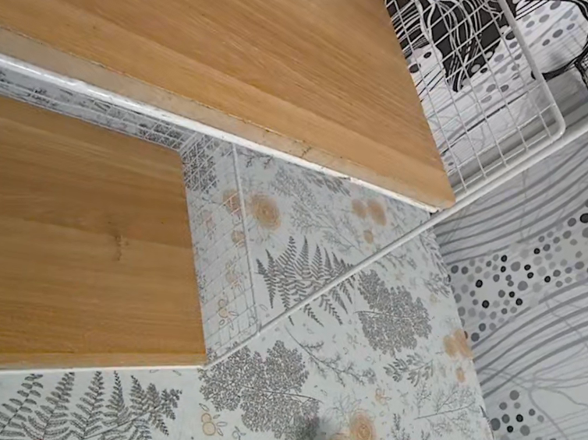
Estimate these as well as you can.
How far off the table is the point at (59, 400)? about 0.0 cm
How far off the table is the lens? about 36.5 cm
